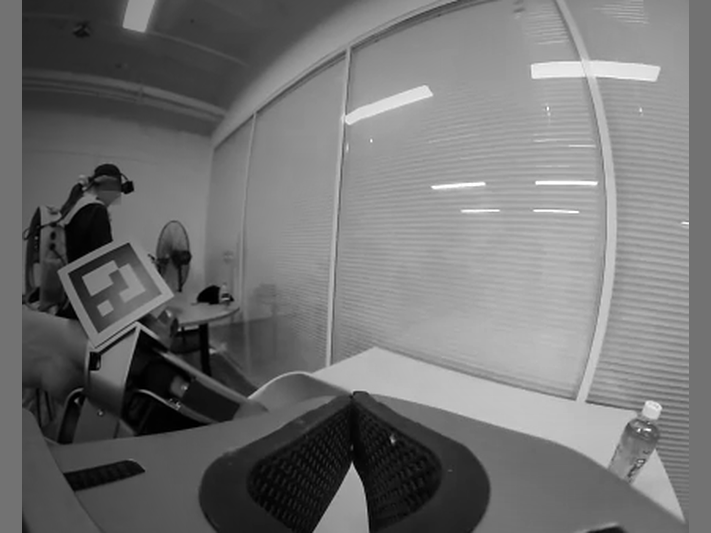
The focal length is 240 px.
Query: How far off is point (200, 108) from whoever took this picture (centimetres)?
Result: 211.8
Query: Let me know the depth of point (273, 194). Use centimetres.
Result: 154.8
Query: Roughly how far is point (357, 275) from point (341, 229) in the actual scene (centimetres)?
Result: 24.4
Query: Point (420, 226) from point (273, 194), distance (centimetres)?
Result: 108.2
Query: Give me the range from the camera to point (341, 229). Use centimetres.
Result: 116.2
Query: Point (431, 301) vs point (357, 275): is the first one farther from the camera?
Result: no
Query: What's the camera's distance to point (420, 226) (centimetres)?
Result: 91.3
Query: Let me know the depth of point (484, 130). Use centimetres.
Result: 75.1
